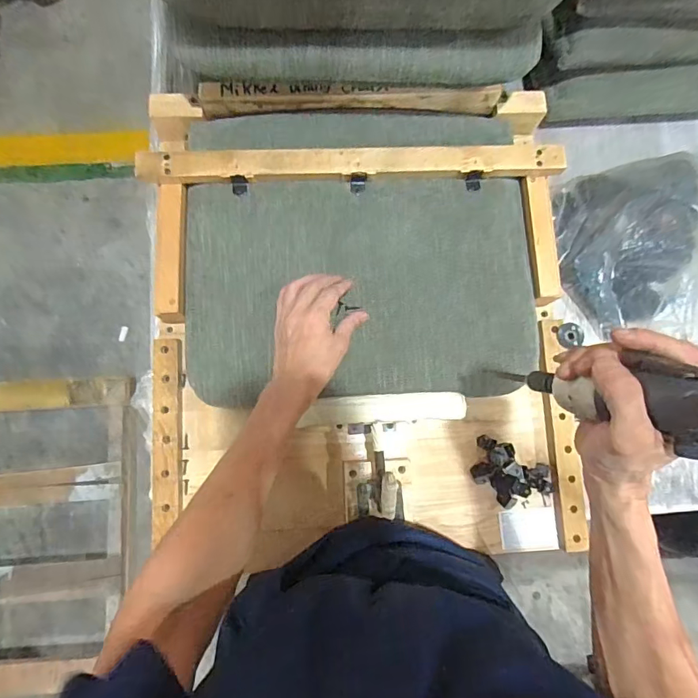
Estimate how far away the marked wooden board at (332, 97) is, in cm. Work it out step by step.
Opposite edges: (198, 99), (503, 99)
Actual size ≈ 40.7 cm
Apparent size = 503 - 198 = 305 px
Focal length ≈ 460 px
Depth = focal length * actual size / apparent size = 460 * 40.7 / 305 = 61.4 cm
